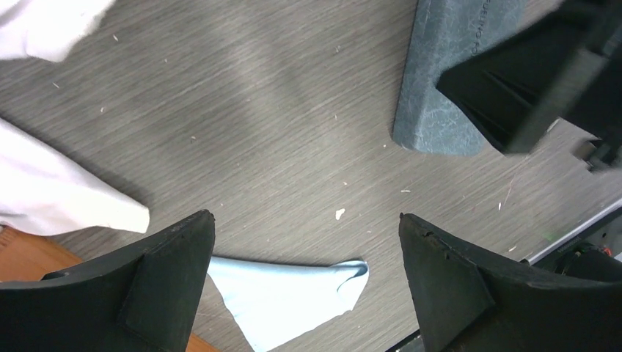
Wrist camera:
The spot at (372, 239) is 0.000 m above the work surface.
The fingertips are 0.094 m off the work surface.
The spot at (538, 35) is 0.105 m above the work surface.
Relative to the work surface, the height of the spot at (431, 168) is 0.000 m.
